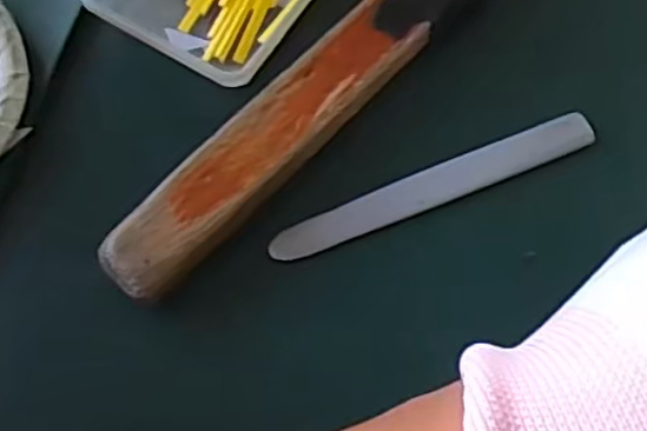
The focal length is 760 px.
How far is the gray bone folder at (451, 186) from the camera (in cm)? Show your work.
Edge pixels: (268, 253), (590, 124)
Actual span ≈ 13.2 cm
Apparent span = sqrt((590 - 268)^2 + (253 - 124)^2) = 347 px
Distance from the camera = focal length * actual span / apparent span = 760 * 13.2 / 347 = 28.9 cm
